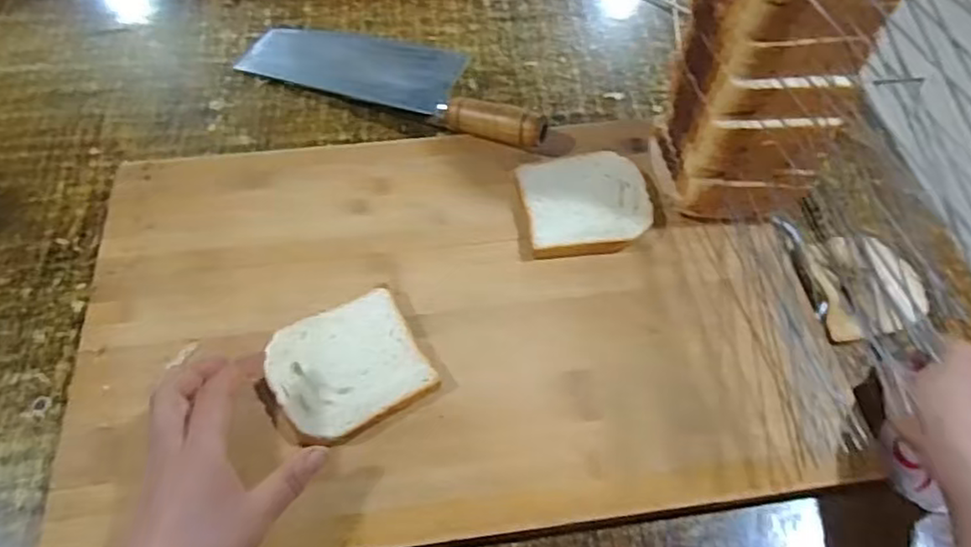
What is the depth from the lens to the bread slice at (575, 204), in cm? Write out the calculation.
Edges: (526, 217), (649, 193)
Actual size across the line of sight ≈ 10.1 cm
Size in pixels = √((649 − 526)² + (217 − 193)²) = 125 px
Focal length ≈ 670 px
Distance = focal length × actual size ÷ size in pixels = 670 × 10.1 ÷ 125 = 54.1 cm
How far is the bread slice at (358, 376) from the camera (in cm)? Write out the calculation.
Edges: (266, 412), (410, 329)
Actual size across the line of sight ≈ 11.5 cm
Size in pixels = √((410 − 266)² + (412 − 329)²) = 166 px
Distance = focal length × actual size ÷ size in pixels = 670 × 11.5 ÷ 166 = 46.4 cm
